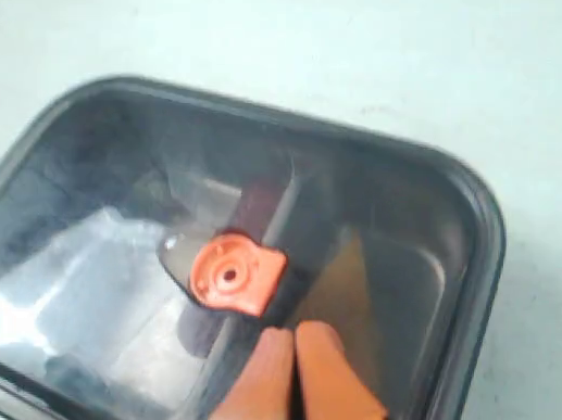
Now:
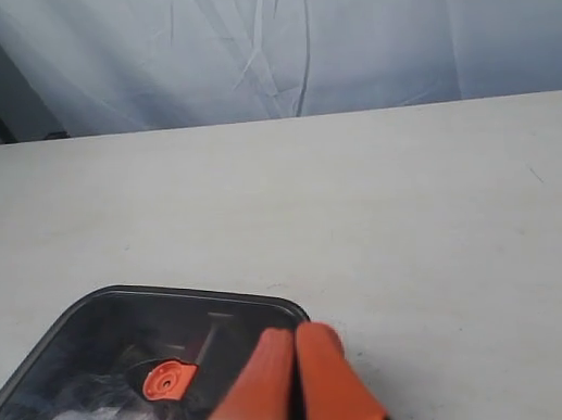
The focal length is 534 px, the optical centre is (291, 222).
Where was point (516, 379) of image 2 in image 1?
out of view
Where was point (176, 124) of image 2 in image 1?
out of view
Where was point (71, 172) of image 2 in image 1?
out of view
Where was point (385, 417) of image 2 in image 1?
on the gripper
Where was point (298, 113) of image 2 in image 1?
out of view
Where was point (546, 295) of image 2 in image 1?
out of view
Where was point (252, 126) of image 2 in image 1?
out of view
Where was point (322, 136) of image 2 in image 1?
out of view
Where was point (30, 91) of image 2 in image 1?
out of view
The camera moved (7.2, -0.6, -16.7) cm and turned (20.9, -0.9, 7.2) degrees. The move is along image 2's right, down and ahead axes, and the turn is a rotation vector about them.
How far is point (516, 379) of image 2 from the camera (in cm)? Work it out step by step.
Match in image 1: out of view, so can't triangulate
Depth by eye ~ 37.0 cm
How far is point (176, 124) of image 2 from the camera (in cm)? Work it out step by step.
Match in image 1: out of view, so can't triangulate
Depth by eye ~ 88.6 cm
